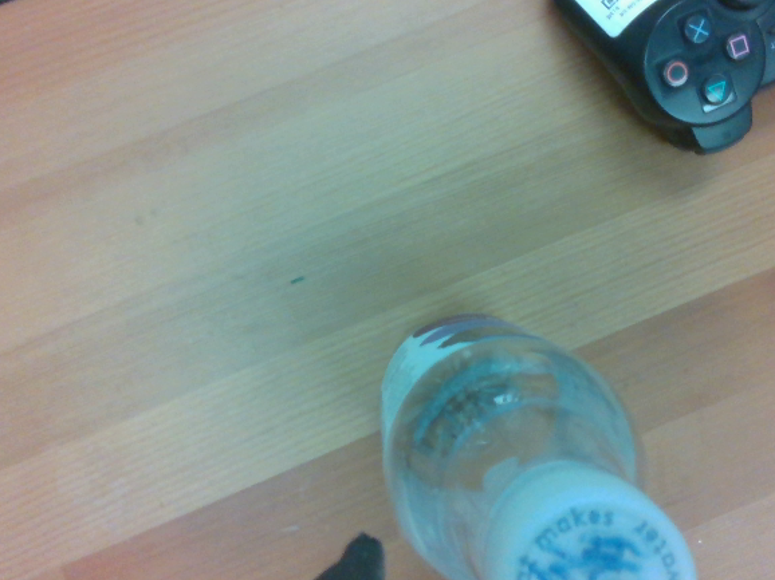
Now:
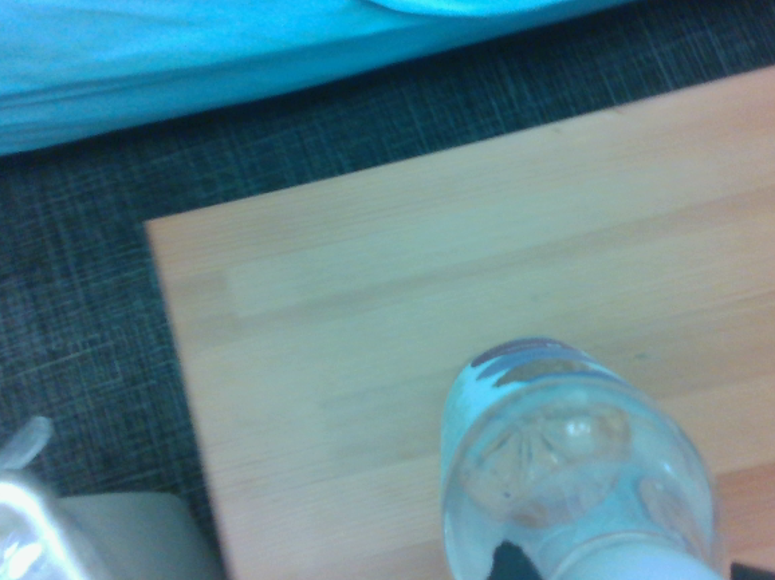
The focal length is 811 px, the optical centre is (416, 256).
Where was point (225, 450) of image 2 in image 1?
out of view
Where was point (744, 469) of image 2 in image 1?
hidden
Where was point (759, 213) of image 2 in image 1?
[452, 49]
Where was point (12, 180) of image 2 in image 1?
out of view
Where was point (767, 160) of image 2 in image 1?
out of view
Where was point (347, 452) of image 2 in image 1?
out of view
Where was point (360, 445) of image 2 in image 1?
out of view
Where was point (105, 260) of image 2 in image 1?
out of view
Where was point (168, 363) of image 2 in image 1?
out of view
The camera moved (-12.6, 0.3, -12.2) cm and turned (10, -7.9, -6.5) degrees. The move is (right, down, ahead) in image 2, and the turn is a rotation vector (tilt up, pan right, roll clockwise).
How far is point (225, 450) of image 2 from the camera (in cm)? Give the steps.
Match in image 1: out of view, so can't triangulate
Depth by eye ≈ 45.1 cm
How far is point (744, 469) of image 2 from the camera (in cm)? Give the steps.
Match in image 1: hidden, so can't triangulate
Depth by eye ≈ 44.1 cm
